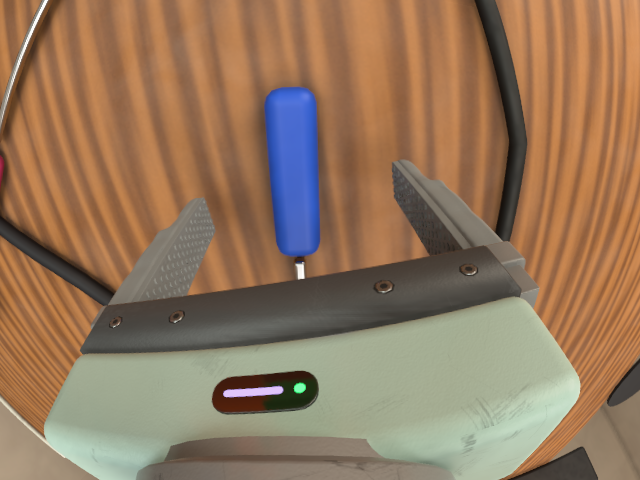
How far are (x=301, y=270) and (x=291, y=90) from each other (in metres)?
0.120

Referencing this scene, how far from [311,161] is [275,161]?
2.1cm

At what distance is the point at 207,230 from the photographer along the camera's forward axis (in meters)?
0.178

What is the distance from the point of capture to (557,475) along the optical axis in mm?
616

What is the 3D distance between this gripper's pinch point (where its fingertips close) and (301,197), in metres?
0.005

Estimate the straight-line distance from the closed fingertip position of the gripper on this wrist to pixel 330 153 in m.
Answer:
0.036

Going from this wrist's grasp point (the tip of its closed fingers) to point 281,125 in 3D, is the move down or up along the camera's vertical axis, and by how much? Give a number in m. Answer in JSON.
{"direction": "up", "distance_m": 0.037}

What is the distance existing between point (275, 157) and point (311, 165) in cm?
2.1

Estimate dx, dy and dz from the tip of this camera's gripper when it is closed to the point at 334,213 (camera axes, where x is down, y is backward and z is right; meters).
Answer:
(0.007, -0.033, 0.022)

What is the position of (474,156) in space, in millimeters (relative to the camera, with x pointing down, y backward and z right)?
(-58, -197, 107)

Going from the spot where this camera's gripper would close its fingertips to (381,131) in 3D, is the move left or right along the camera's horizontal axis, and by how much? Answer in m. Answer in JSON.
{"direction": "right", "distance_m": 0.050}

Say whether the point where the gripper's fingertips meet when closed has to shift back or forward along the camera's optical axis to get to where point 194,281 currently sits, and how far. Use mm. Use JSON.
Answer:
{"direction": "forward", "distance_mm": 58}

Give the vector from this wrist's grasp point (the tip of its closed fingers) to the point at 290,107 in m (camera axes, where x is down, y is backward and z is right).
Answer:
(-0.046, 0.022, -0.004)

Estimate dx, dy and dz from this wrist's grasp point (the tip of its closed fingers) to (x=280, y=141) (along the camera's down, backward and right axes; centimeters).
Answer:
(-3.0, 1.3, -1.0)

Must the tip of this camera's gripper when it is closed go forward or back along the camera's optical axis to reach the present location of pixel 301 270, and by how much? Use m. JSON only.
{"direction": "forward", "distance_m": 0.038}

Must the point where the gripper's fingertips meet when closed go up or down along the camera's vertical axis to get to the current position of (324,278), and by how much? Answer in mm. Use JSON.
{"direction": "down", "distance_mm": 34}

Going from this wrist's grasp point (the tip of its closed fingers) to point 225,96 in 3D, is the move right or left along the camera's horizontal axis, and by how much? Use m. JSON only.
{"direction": "left", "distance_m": 0.045}

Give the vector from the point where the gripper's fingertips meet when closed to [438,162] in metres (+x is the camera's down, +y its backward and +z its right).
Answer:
(-0.027, -0.016, 0.091)

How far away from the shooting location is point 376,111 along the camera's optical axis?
182mm

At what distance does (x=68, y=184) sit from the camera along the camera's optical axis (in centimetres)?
19.3
